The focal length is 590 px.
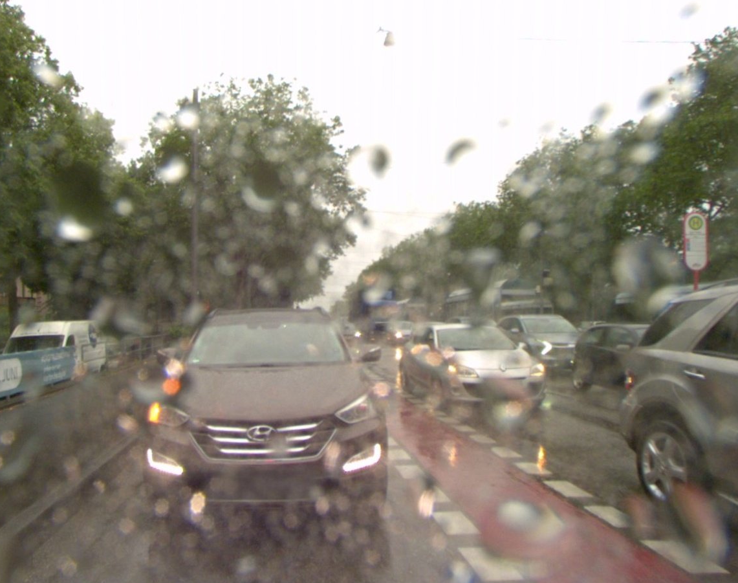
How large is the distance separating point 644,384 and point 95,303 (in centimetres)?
3937

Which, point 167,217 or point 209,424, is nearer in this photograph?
point 209,424

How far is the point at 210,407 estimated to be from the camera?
4.27 m

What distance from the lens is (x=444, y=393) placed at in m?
9.83

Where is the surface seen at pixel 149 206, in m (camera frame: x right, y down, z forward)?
(-12.66, -4.82, 32.39)

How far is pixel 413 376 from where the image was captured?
38.6 ft

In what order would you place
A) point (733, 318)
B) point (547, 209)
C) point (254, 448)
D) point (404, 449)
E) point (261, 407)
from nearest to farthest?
point (254, 448), point (261, 407), point (733, 318), point (404, 449), point (547, 209)

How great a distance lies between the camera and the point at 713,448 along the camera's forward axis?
14.1ft

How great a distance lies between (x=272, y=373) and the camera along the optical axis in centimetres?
699

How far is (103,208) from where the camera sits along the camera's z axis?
28307mm

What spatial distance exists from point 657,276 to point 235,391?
6177cm

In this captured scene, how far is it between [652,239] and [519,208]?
22510 millimetres

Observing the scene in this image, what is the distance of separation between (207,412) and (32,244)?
2658 cm

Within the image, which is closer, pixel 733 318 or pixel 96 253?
pixel 733 318

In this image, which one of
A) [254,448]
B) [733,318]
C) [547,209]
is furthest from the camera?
[547,209]

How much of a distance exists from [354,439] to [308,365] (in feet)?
5.42

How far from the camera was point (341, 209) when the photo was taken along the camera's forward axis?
46519 mm

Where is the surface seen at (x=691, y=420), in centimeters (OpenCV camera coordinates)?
(219, 91, 443)

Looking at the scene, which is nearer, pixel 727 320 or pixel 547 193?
pixel 727 320

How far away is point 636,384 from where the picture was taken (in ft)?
17.1

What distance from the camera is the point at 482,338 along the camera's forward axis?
9781mm

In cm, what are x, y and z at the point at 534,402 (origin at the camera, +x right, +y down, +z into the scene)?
(247, 174, 953)

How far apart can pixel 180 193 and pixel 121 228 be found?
11252 mm
